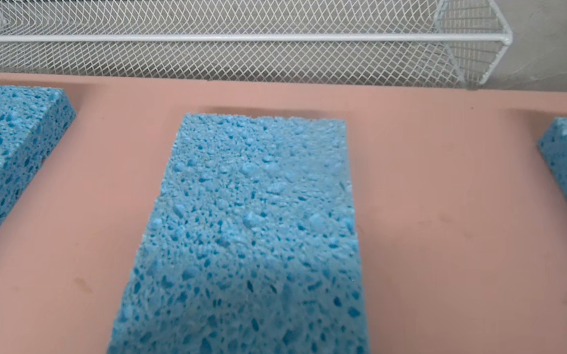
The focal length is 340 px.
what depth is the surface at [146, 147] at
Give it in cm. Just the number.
16.1
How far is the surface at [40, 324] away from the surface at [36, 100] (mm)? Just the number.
106
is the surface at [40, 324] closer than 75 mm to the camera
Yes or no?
no
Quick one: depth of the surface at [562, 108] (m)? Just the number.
0.195
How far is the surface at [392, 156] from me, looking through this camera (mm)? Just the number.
166
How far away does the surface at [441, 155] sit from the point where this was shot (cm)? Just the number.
16.8
